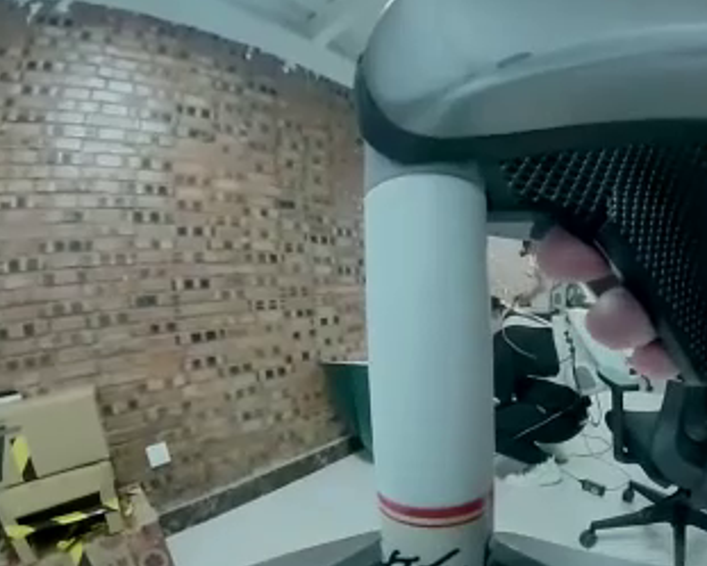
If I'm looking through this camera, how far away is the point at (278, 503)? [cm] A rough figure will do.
153 centimeters
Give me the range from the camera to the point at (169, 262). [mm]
1548 millimeters
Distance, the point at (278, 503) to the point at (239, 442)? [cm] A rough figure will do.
37 centimeters
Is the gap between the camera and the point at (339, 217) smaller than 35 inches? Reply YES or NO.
NO
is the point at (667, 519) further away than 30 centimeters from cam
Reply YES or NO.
YES
